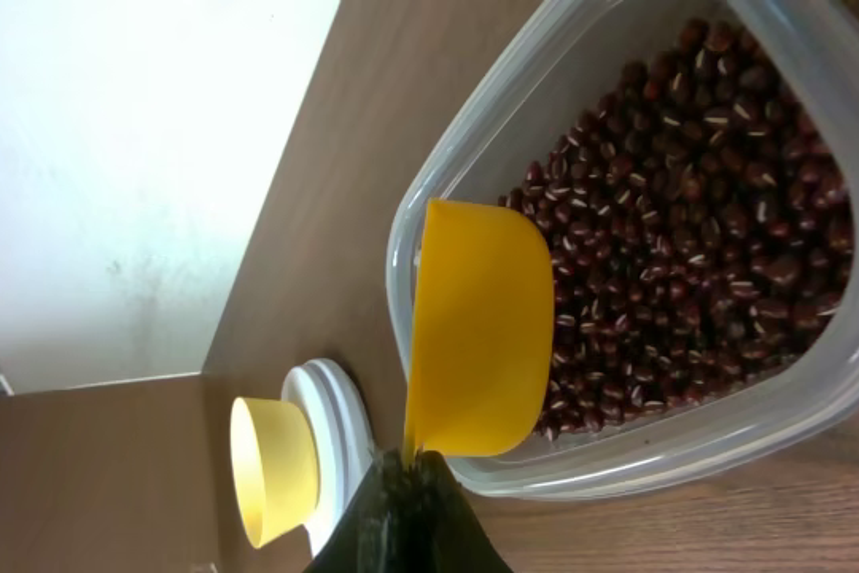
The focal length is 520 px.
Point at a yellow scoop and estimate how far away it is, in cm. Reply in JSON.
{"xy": [482, 292], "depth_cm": 11.0}
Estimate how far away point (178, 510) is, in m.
1.056
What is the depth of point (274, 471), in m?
0.377
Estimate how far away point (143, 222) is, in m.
0.648
